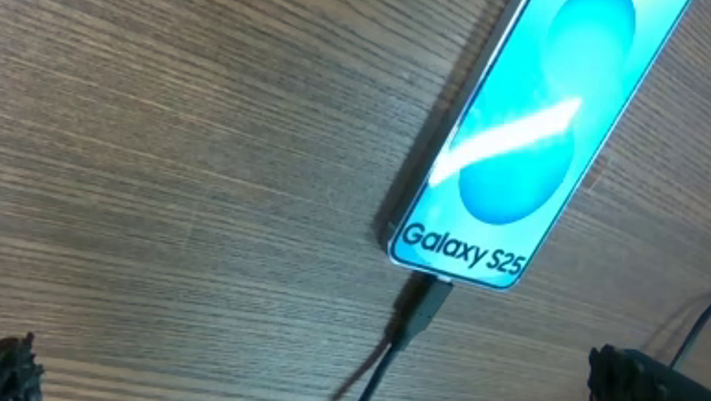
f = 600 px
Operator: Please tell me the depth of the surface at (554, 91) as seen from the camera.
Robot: Depth: 21.3 centimetres.
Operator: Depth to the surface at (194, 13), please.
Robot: I'd estimate 15.5 centimetres.
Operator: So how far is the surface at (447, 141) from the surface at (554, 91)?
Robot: Best guess: 4.4 centimetres.
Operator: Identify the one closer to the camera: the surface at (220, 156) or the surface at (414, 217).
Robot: The surface at (220, 156), it seems.
